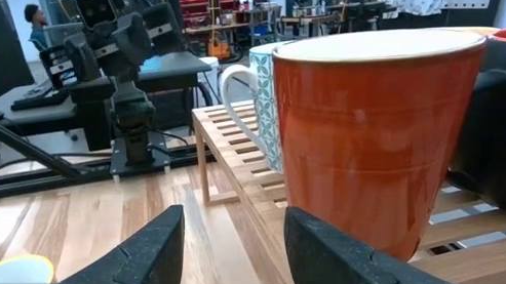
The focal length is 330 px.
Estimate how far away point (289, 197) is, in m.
0.209
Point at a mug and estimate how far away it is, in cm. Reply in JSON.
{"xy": [375, 86], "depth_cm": 14.3}
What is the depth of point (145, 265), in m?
0.067
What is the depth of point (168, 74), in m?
1.201
